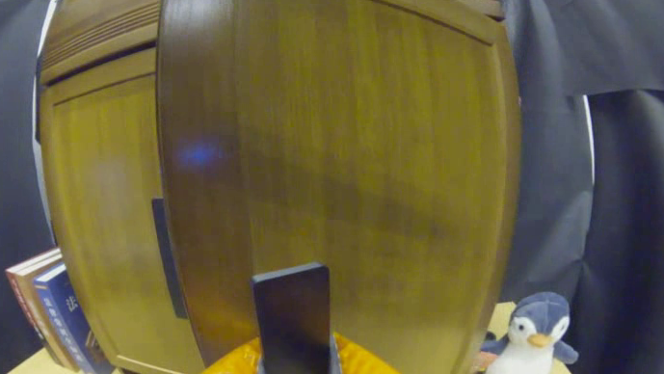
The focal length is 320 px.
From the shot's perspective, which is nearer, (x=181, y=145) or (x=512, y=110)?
(x=181, y=145)

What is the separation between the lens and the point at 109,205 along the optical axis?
11.05 inches

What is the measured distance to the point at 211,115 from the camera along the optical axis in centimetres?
12.6

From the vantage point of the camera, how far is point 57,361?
13.91 inches

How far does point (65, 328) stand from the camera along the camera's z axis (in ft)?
1.044

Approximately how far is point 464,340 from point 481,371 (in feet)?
1.013

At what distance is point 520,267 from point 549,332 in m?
0.610

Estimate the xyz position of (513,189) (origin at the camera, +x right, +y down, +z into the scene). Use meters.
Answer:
(0.174, -0.002, 0.260)

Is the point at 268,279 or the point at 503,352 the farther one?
the point at 503,352

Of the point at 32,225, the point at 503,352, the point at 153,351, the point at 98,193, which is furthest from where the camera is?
the point at 32,225

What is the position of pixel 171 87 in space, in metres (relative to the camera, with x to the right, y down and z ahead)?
(-0.067, -0.051, 0.114)

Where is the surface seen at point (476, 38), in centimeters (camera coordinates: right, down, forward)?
(12.1, -14.1, 20.7)

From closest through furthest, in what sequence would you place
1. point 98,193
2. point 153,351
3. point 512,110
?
point 512,110 → point 98,193 → point 153,351

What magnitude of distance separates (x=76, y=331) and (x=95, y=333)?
0.225 feet

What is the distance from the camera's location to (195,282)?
5.13 inches

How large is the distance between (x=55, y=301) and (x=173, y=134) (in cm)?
46.8

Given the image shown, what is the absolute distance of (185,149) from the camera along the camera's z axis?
0.403 ft

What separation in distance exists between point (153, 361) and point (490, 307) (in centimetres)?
46.7

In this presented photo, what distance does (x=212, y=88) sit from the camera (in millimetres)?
124

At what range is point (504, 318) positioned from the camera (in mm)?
675

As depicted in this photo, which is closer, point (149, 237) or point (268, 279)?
point (268, 279)

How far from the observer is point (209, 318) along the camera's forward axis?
0.442ft

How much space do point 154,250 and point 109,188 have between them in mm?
95
